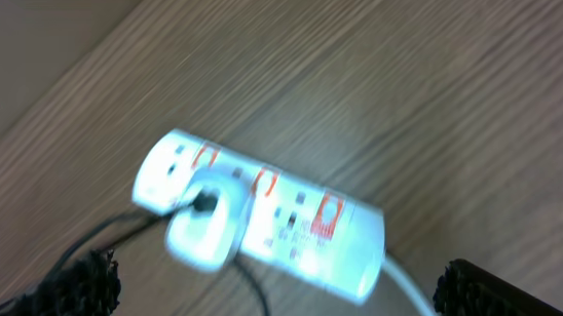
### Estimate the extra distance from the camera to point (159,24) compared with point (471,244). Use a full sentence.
Relative to point (471,244), point (159,24) is further back by 76 mm.

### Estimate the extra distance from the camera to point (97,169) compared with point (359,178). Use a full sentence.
Relative to point (359,178), point (97,169) is further back by 51 mm.

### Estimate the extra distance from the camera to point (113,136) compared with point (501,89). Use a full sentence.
Relative to point (501,89), point (113,136) is further back by 67 mm.

